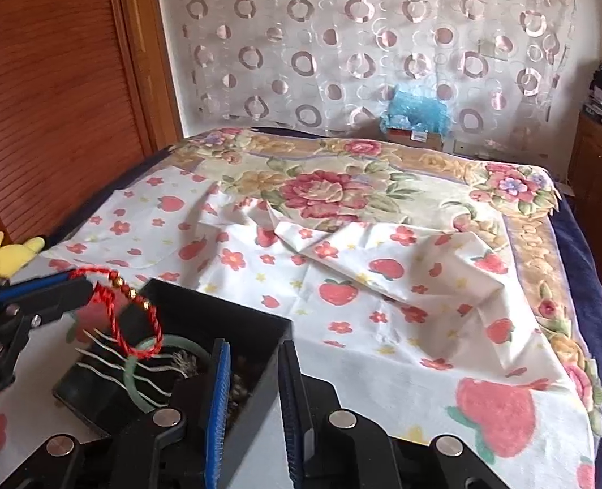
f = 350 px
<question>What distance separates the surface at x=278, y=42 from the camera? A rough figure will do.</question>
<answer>about 69 inches</answer>
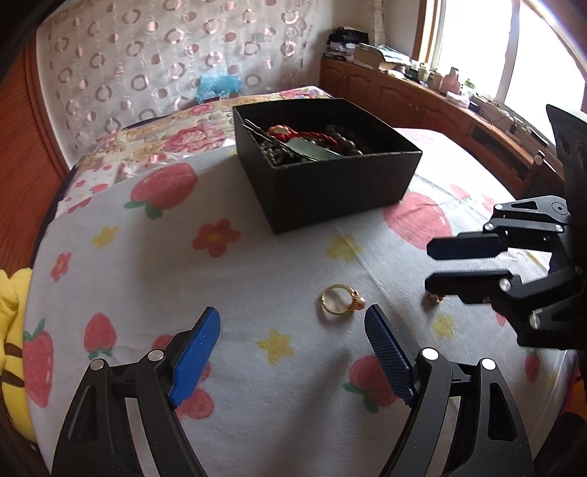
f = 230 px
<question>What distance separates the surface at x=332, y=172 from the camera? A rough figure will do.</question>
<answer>about 5 inches</answer>
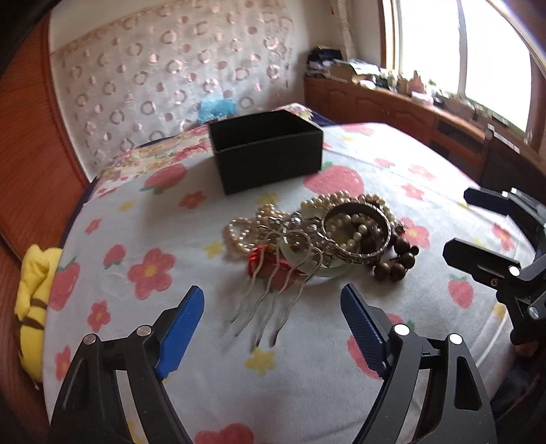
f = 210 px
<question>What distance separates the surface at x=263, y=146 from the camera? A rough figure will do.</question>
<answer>about 8 inches</answer>
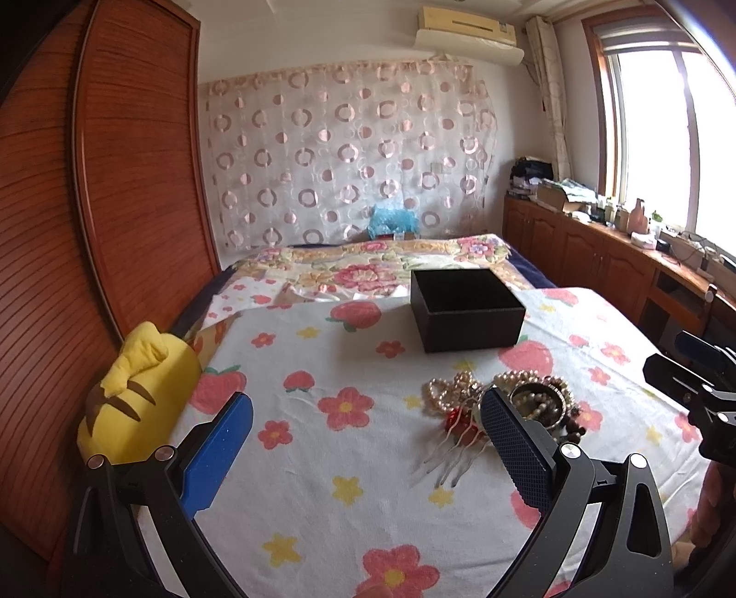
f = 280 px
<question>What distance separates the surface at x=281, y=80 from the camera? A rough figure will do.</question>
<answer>about 59 inches</answer>
